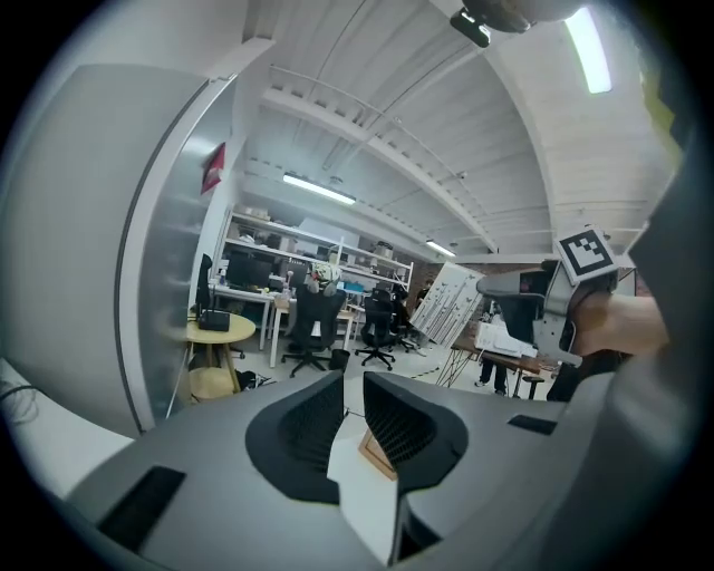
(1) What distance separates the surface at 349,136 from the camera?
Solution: 154.2 centimetres
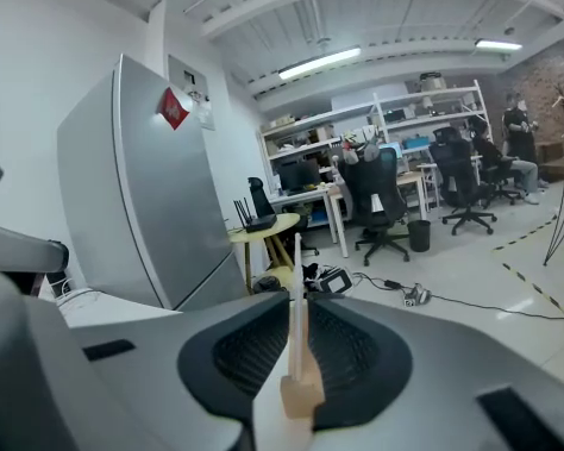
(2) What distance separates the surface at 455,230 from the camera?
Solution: 151.4 centimetres
